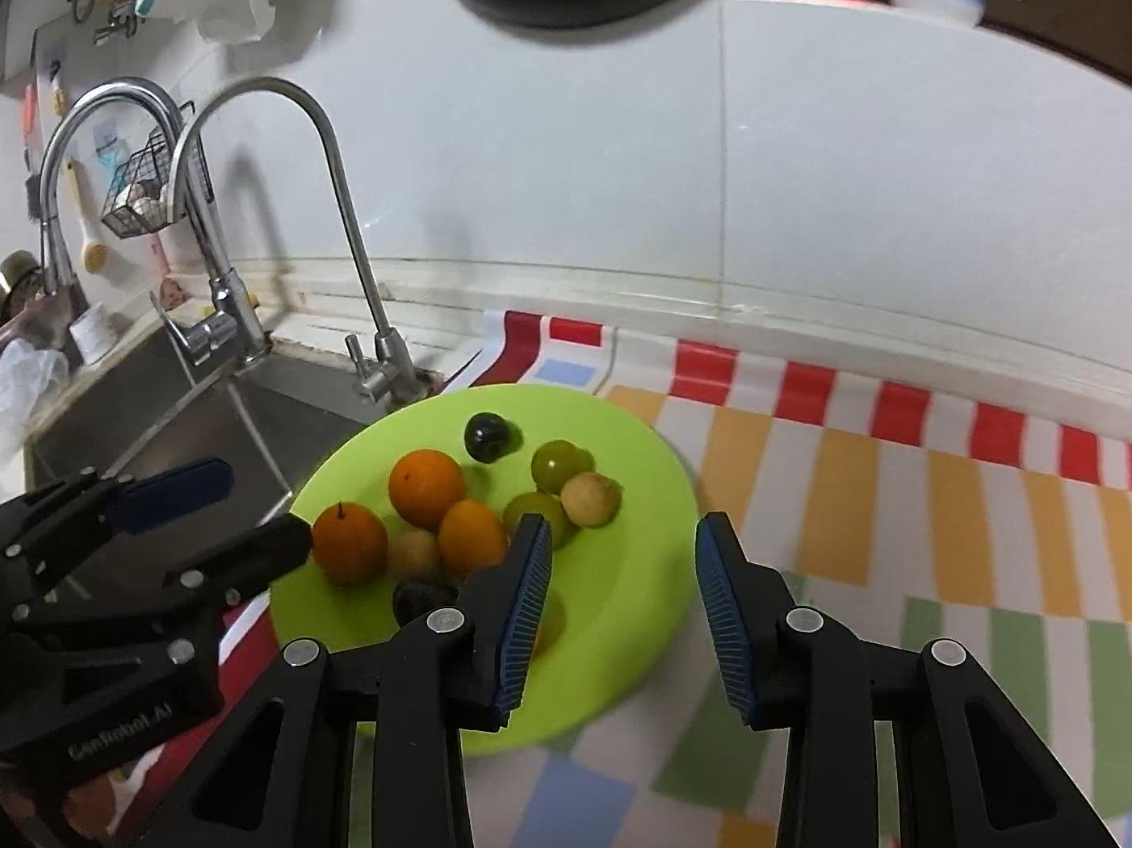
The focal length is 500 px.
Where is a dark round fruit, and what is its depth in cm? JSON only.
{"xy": [488, 436], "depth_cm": 26.5}
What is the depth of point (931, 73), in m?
0.186
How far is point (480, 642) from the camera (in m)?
0.074
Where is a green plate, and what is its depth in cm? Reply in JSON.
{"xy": [622, 586], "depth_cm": 20.2}
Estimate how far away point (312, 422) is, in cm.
35.5
